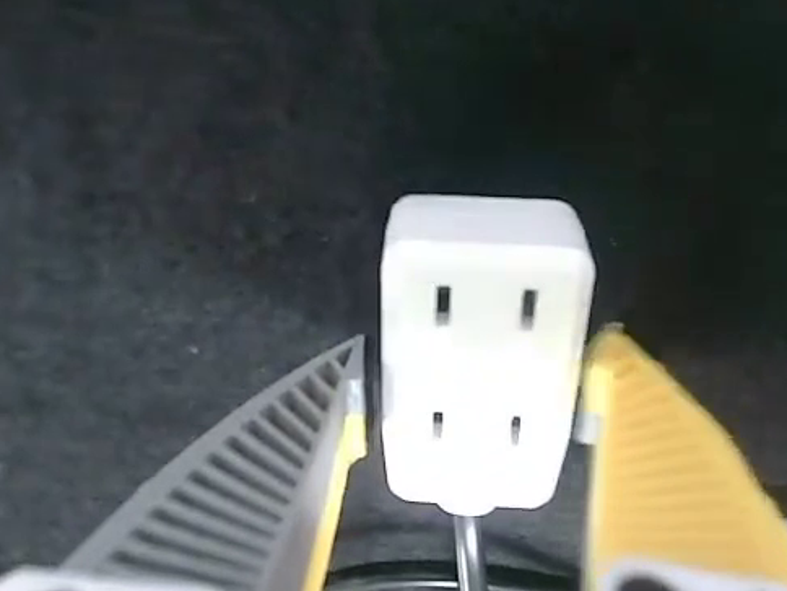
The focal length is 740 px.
Judging by the image, how wide do you think the white adapter block @ (486, 279) is?
(a) 1.3 centimeters (b) 6.3 centimeters (c) 13.7 centimeters (d) 2.9 centimeters

(d)

